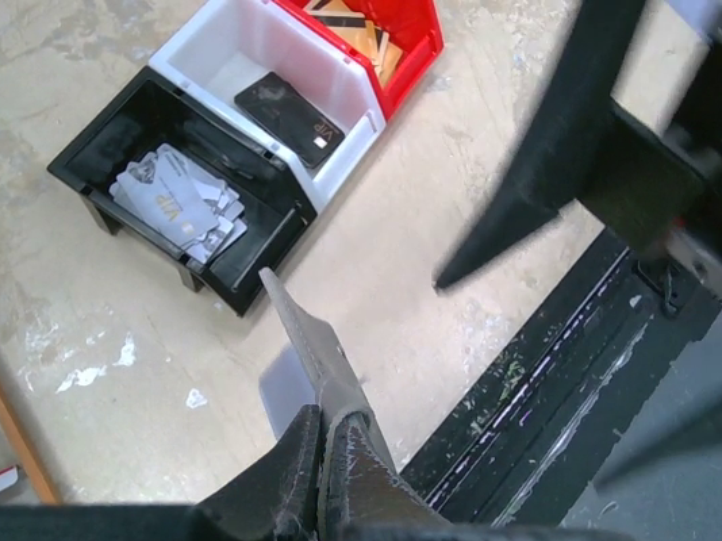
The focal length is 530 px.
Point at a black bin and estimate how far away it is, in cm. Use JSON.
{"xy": [153, 114], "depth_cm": 46.6}
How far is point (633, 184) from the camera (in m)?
0.199
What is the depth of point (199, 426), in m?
0.456
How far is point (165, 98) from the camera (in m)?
0.440
